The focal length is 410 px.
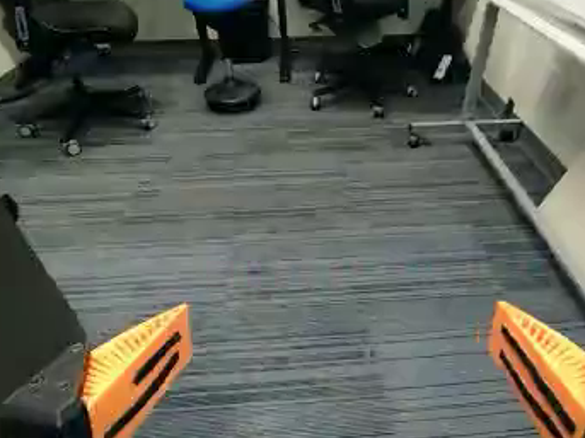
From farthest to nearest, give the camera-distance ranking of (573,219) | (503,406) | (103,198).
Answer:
(103,198), (573,219), (503,406)

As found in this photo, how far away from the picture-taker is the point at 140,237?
5.038 feet

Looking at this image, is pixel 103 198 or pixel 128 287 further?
pixel 103 198

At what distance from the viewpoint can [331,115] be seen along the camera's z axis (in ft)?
7.280

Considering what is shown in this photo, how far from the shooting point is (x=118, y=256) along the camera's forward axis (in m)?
1.466

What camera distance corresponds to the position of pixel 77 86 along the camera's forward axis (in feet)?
7.113

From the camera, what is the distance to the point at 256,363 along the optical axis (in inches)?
43.85

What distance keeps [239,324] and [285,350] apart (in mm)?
166

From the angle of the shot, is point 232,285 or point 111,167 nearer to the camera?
point 232,285

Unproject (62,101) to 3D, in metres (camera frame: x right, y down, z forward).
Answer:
(-1.307, -0.674, 2.459)

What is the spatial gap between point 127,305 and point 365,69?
73.84 inches

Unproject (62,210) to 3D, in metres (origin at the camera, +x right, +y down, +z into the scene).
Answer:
(-0.899, -0.034, 1.688)

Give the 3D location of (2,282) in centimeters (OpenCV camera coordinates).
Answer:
(-55.9, 12.3, 83.7)

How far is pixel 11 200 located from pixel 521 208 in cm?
196.3

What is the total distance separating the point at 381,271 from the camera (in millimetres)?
1330

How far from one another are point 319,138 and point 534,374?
194.1 centimetres

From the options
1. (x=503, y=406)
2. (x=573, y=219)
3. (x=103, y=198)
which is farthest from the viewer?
(x=103, y=198)

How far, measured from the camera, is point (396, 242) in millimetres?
1430

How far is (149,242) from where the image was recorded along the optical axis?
4.959 feet

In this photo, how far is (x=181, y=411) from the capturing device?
1030 mm

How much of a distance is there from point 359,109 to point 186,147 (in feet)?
3.111

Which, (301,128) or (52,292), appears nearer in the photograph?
(52,292)

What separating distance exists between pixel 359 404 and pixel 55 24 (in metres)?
1.872
